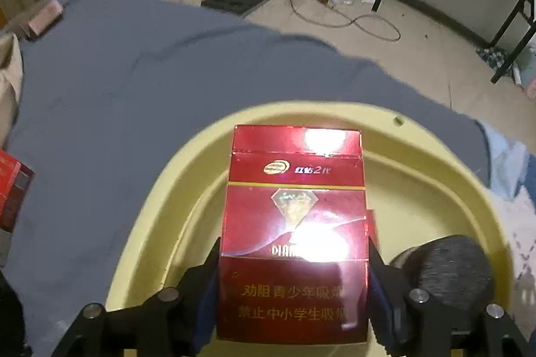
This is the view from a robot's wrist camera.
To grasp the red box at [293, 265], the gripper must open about 2.1 in.
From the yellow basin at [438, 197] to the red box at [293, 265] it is 5.2 in.
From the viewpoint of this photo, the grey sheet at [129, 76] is 7.5 in away.
